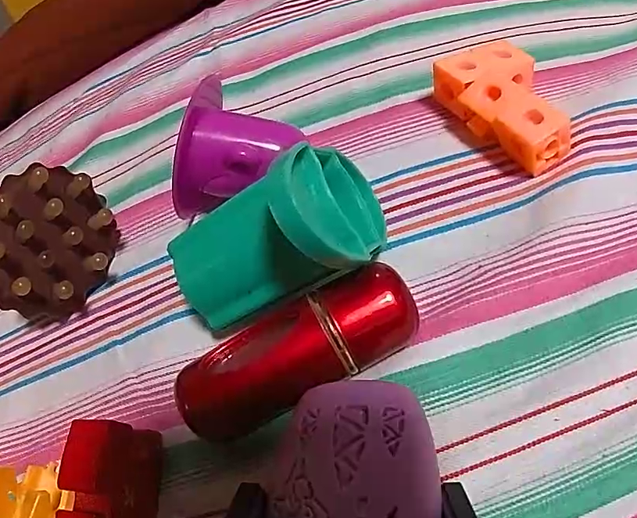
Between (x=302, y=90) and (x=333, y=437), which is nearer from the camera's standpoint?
(x=333, y=437)

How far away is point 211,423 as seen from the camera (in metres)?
0.129

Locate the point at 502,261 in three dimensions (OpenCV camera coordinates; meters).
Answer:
(0.059, -0.001, 0.149)

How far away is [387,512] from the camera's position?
0.088 m

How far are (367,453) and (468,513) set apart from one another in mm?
27

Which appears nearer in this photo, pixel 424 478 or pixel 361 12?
pixel 424 478

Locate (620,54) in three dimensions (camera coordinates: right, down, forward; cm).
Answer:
(14.6, -11.3, 19.3)

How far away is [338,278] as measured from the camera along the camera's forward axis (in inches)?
5.37

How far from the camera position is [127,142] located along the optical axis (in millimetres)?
248

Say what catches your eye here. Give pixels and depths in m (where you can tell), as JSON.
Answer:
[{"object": "green tube", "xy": [273, 242]}, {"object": "red cylinder", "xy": [296, 345], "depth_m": 0.127}, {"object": "studded disc", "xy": [43, 239], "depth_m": 0.171}, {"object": "purple cup", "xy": [225, 149], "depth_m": 0.170}, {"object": "red block", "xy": [109, 494], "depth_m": 0.114}]

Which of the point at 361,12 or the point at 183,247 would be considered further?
the point at 361,12

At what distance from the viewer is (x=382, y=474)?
9.4 cm

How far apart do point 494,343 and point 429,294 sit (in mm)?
27

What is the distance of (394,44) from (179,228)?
0.467 ft

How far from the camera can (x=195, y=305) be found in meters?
0.146

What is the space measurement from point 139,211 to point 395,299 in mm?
137

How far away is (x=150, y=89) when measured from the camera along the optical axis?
0.272 m

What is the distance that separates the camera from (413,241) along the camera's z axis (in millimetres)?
164
